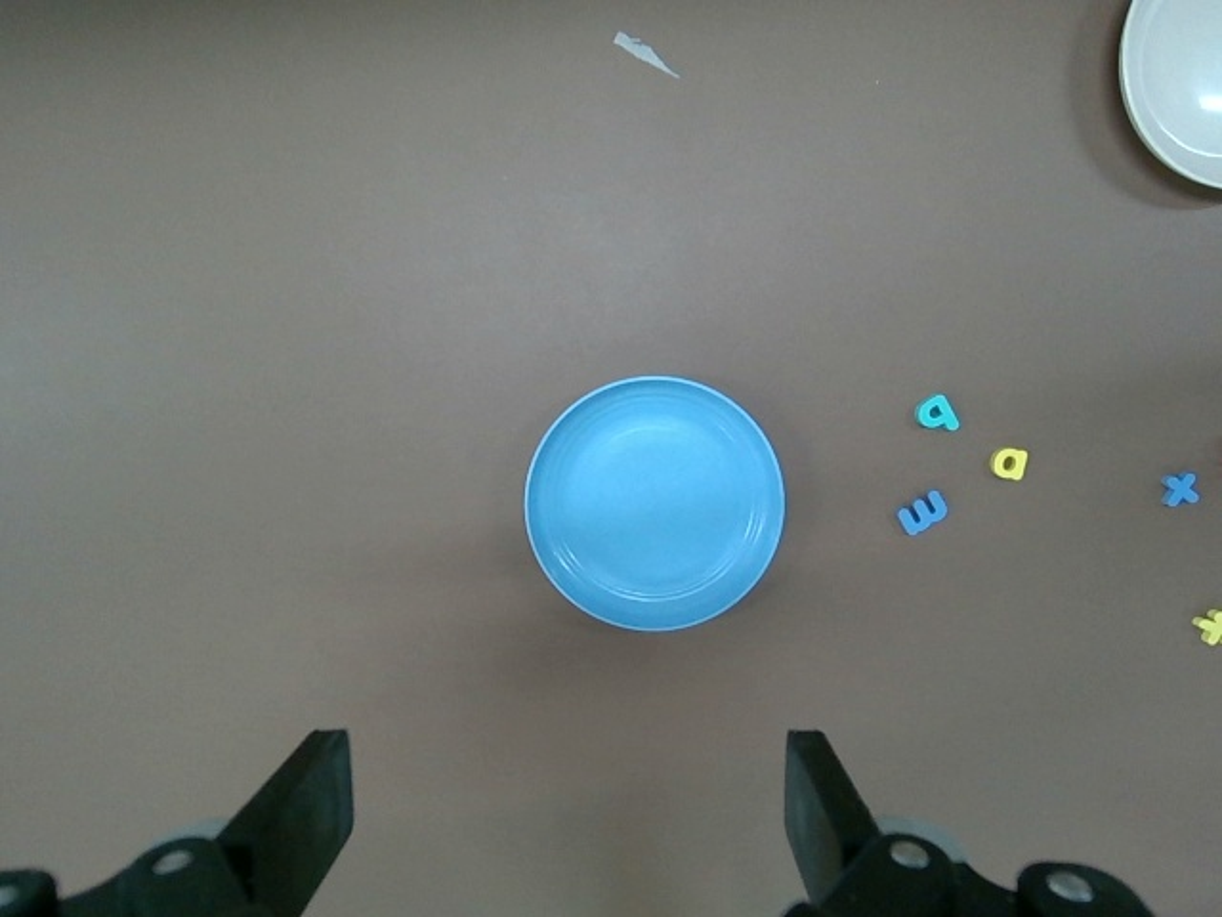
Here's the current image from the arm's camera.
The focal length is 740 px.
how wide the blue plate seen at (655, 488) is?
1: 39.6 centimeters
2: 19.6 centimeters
2
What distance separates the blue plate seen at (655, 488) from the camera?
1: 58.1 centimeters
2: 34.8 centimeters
1
